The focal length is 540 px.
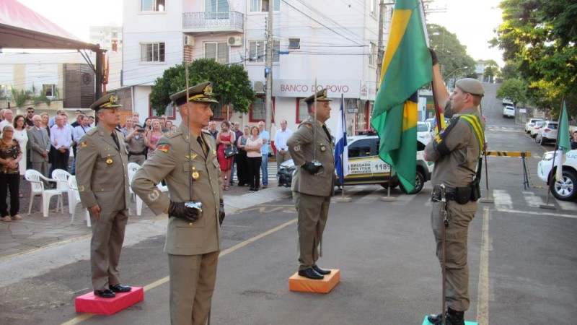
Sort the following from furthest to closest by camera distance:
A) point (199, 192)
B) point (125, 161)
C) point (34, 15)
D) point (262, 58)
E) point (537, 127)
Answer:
1. point (537, 127)
2. point (262, 58)
3. point (34, 15)
4. point (125, 161)
5. point (199, 192)

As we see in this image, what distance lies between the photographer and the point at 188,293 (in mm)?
4422

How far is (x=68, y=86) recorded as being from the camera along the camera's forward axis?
52.1 metres

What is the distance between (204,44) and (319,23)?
8.01 meters

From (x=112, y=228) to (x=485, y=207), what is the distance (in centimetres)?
1040

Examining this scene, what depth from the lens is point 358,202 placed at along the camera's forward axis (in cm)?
1466

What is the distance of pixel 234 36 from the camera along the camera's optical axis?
3550 cm

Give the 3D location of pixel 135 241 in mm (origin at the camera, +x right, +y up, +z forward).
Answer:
(-2753, -1419, 9758)

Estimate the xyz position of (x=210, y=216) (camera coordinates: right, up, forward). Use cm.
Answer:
(-65, -45, 455)

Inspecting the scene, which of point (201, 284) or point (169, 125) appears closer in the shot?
point (201, 284)

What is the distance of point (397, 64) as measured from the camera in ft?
18.4

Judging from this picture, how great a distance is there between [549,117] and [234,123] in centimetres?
4699

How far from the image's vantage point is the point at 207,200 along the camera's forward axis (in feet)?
14.9

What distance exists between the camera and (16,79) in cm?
5475

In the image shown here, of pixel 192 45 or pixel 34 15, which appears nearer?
pixel 34 15

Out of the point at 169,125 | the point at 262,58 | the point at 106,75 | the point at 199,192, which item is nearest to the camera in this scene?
the point at 199,192

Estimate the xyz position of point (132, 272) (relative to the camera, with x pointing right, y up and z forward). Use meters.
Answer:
(-2.18, -1.53, 7.57)

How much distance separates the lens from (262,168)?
17234mm

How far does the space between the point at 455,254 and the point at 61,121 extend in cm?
1215

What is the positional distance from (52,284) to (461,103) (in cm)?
548

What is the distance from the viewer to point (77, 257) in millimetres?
8391

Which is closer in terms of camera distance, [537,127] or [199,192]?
[199,192]

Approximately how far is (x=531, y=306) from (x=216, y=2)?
3273 cm
